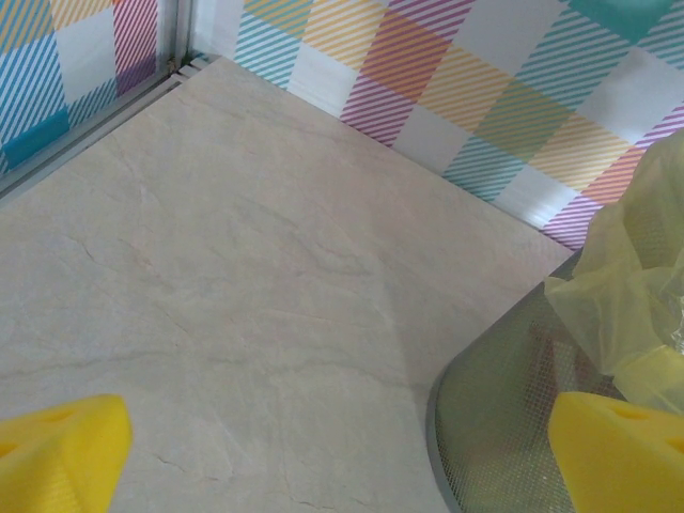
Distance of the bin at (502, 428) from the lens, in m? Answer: About 0.296 m
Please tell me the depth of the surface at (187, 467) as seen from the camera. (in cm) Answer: About 30.0 cm
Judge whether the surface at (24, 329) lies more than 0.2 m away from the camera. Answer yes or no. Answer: Yes
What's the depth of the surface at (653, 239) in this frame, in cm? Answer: About 19.7 cm
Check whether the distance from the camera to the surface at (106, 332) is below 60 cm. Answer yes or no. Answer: Yes
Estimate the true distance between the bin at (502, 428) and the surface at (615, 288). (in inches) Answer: About 5.7 in
